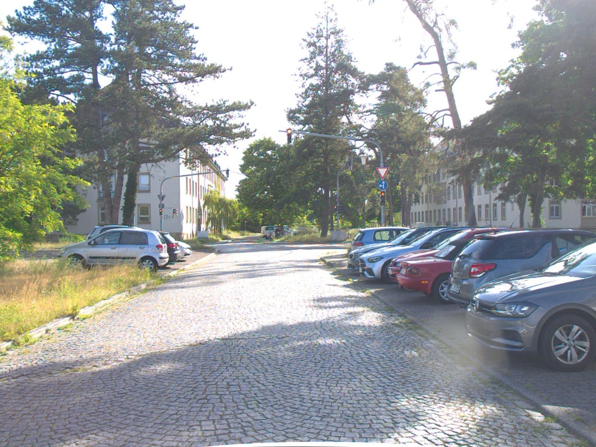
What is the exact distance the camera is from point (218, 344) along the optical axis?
8.06 m

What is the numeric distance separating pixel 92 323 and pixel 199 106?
111 ft

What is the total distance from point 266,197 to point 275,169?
3.96 metres

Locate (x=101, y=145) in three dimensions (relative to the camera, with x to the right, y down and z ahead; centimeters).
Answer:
(-1170, -442, 3567)

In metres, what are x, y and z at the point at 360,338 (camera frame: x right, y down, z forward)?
(0.88, 1.55, 8.51)

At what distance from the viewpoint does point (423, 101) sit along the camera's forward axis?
42.1 metres

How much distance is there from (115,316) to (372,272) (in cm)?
790

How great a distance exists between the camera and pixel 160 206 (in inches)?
2384

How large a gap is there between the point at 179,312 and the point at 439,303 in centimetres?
524

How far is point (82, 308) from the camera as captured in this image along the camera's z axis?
38.2ft

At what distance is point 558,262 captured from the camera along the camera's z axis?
26.0 feet

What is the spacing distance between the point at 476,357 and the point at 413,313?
3.63 metres

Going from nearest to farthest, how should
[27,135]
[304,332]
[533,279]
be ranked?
[533,279] < [304,332] < [27,135]

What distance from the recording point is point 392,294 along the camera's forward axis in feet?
46.0

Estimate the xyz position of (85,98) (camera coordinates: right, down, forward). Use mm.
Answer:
(-12675, -7090, 35800)

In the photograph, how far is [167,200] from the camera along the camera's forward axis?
69.6m

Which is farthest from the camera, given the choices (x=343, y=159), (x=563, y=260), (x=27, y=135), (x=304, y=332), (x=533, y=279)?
(x=343, y=159)

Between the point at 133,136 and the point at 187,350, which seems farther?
the point at 133,136

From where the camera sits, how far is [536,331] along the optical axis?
6594 millimetres

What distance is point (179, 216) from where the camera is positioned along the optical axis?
2744 inches

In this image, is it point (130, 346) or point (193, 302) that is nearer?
point (130, 346)

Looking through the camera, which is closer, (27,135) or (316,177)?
(27,135)

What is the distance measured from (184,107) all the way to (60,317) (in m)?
36.2
